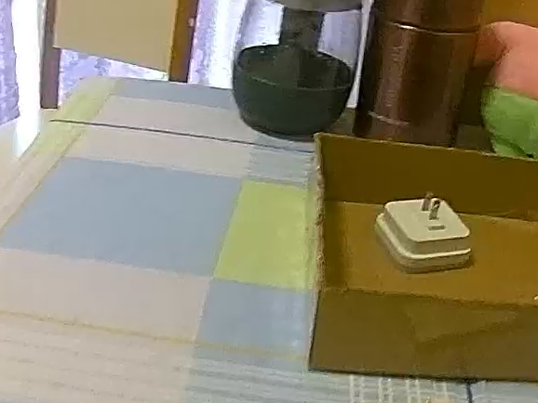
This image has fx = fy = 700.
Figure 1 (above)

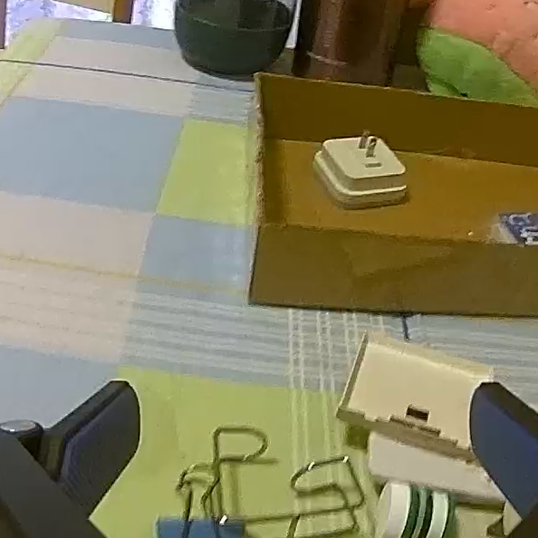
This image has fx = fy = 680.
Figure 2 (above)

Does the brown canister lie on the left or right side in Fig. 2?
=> Right.
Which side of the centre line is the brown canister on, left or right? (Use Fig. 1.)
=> Right.
